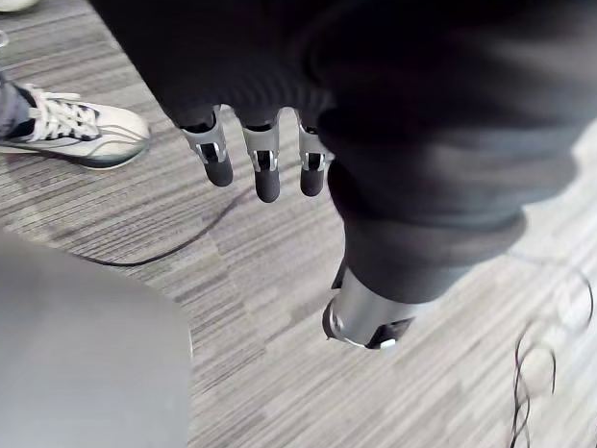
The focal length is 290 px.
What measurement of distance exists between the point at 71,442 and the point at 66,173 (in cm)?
56.4

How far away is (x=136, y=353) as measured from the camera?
4.89 inches

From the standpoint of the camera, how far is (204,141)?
159mm

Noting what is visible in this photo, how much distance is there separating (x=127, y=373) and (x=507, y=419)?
1.212 m

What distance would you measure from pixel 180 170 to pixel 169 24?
57.7cm

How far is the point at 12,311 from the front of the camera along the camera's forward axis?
10.9 centimetres

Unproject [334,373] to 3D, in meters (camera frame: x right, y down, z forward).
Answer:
(0.087, 0.368, 0.694)

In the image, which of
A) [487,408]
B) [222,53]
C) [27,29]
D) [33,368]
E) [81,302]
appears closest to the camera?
[222,53]

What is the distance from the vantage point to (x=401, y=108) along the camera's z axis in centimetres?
4.9

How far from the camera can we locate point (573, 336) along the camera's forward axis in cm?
101.5

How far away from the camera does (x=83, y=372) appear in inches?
4.27

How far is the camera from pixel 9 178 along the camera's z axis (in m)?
0.489

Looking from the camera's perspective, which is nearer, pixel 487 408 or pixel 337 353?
pixel 337 353

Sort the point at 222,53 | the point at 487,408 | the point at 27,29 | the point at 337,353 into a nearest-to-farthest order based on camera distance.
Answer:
the point at 222,53
the point at 27,29
the point at 337,353
the point at 487,408

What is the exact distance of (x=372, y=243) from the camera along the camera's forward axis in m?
0.075

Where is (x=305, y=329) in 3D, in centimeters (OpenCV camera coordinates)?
(1.6, 25.0, 67.1)

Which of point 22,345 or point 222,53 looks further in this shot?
point 22,345

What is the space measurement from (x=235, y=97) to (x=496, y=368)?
113.5 centimetres

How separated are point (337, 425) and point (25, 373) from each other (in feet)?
2.514

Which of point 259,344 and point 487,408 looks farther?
point 487,408

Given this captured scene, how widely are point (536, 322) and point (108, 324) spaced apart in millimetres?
1236

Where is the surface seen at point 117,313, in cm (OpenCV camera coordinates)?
(-8.1, 4.0, 12.9)

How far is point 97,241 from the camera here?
531 millimetres
